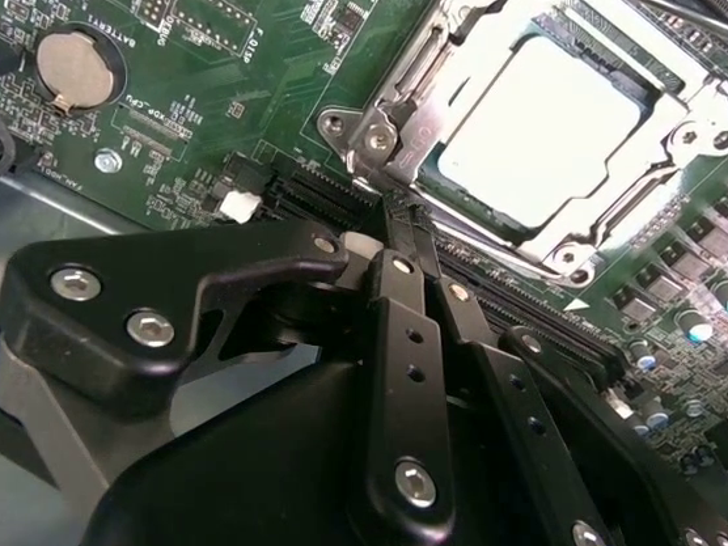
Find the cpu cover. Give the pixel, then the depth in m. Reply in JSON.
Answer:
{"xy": [420, 106], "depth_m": 0.135}

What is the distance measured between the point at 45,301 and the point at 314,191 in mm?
96

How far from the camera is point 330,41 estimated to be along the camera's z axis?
134mm

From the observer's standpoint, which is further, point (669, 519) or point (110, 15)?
point (110, 15)

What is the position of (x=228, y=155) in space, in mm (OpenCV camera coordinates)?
(-40, -35, 152)

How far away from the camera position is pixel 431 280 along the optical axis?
123mm

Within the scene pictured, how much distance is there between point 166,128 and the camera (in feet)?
0.487

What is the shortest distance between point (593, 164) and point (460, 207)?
3.9cm

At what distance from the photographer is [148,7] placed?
0.427 feet

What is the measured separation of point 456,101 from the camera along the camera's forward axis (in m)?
0.134

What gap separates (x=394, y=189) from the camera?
0.501 ft

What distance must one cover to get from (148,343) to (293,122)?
9.4 cm

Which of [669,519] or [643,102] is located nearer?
[669,519]

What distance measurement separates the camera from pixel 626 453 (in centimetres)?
9.1

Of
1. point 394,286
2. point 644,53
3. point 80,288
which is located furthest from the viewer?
point 644,53

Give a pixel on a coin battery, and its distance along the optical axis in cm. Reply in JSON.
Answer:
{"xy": [79, 67], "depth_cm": 13.3}

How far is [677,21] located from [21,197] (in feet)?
0.608

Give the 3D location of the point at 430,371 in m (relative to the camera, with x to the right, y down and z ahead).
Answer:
(0.011, 0.016, 0.085)

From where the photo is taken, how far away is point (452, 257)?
0.168 m
